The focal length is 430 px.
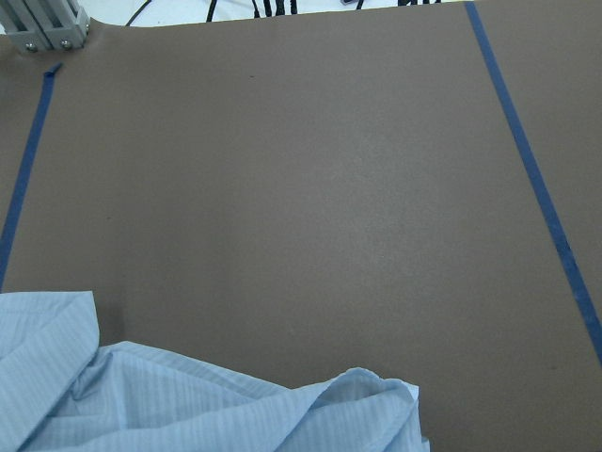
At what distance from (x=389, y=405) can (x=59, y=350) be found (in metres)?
0.207

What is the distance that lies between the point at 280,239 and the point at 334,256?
0.040 metres

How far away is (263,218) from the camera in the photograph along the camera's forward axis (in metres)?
0.321

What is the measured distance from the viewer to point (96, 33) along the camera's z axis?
0.418 m

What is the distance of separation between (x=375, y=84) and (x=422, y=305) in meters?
0.201

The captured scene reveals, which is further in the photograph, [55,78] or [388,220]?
[55,78]

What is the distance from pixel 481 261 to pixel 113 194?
0.276 metres

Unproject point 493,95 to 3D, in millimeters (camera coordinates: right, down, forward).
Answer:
(164, -110, 372)

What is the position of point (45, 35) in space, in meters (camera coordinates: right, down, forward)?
(-0.235, -0.173, 0.396)

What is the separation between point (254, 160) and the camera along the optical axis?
1.138 feet

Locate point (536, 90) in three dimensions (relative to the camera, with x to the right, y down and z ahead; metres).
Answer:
(0.201, -0.115, 0.373)

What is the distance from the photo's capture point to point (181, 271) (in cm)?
30.4

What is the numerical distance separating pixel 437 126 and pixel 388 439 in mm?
239

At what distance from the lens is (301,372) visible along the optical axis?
0.881 feet

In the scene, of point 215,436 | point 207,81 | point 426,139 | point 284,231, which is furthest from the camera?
point 207,81

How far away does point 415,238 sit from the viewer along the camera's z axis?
0.310 meters

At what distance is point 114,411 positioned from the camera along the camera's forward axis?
10.22 inches

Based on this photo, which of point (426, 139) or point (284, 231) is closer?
point (284, 231)

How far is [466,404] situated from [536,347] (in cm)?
5.9

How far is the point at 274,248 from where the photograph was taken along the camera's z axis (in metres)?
0.309

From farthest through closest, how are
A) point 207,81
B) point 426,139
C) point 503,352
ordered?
point 207,81
point 426,139
point 503,352

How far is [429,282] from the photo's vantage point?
0.294 m
